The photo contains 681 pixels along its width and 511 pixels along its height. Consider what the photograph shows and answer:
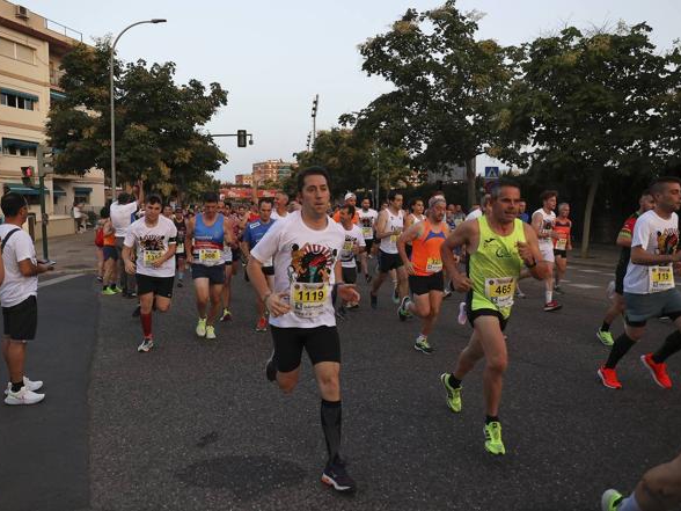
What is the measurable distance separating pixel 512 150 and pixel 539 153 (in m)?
1.52

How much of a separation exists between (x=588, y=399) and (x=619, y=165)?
1659 centimetres

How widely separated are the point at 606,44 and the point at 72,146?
2178 centimetres

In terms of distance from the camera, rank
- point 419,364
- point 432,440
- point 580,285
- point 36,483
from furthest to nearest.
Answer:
point 580,285
point 419,364
point 432,440
point 36,483

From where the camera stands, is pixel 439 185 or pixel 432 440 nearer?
pixel 432 440

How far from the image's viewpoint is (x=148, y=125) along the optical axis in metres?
25.3

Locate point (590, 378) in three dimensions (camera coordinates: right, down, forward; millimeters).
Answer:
(2486, 1223, 5666)

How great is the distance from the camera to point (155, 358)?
6.39 metres

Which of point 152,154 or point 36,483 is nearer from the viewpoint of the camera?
point 36,483

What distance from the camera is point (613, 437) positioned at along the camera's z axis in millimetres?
4128

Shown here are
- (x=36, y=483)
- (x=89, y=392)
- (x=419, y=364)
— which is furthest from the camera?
(x=419, y=364)

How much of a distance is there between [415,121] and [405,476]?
25523 mm

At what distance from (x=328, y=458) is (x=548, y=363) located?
141 inches

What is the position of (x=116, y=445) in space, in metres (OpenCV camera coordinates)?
(-1.57, 1.33, 3.93)

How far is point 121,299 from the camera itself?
10697 millimetres

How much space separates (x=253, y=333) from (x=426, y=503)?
496cm

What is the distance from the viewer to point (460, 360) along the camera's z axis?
176 inches

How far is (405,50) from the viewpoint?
89.0 feet

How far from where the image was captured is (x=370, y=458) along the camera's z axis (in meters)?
3.73

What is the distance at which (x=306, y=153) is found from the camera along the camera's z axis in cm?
6830

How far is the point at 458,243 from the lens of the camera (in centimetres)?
437

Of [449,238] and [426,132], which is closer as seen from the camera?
[449,238]

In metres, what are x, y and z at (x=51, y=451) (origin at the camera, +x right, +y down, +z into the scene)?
(-1.99, 1.35, 3.83)
